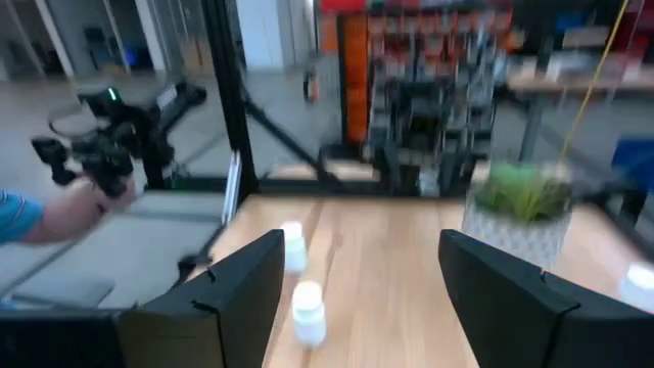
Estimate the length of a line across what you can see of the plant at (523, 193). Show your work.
True size ≈ 7.0 cm
Endpoints: (515, 218), (532, 167)
Size in the image = √((532 − 515)² + (218 − 167)²) = 54 px
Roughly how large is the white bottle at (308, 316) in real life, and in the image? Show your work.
True size ≈ 8.3 cm
Endpoints: (306, 281), (310, 346)
Size in the image = √((310 − 306)² + (346 − 281)²) = 65 px
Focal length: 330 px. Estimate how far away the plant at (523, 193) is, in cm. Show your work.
Depth = focal length × true size ÷ size in the image = 330 × 7.0 ÷ 54 = 42.8 cm
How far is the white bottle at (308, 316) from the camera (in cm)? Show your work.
Depth = focal length × true size ÷ size in the image = 330 × 8.3 ÷ 65 = 42.1 cm
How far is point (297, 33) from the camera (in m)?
4.672
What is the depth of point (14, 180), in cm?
239.8
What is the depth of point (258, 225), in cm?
66.9
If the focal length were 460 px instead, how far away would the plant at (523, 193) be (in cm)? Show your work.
Depth = focal length × true size ÷ size in the image = 460 × 7.0 ÷ 54 = 59.6 cm
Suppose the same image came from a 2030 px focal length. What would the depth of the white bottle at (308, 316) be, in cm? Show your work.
Depth = focal length × true size ÷ size in the image = 2030 × 8.3 ÷ 65 = 259.2 cm
